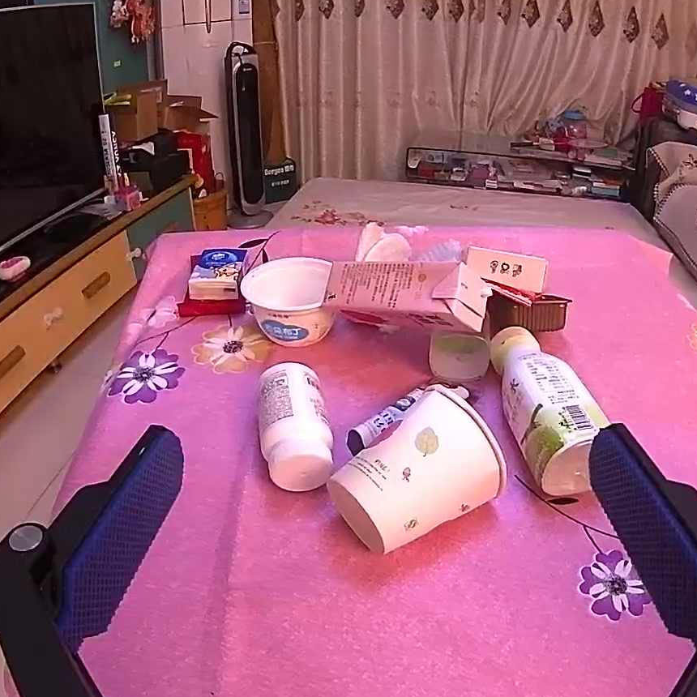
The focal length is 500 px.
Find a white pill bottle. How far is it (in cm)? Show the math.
Location: (291, 423)
Edge pixels: (258, 431), (329, 423)
Apparent size = √((329 - 258)² + (431 - 423)²) = 71 px
Real size ≈ 5.0 cm
Depth = focal length × real size / apparent size = 500 × 5.0 / 71 = 35.2 cm
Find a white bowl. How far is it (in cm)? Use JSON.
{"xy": [291, 301], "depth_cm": 48.1}
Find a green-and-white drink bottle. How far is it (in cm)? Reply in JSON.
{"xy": [546, 407], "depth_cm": 33.3}
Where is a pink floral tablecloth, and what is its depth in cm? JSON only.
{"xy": [384, 638], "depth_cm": 24.0}
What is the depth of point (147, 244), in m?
1.887
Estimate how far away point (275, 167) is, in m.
2.798
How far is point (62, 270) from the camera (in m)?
1.449
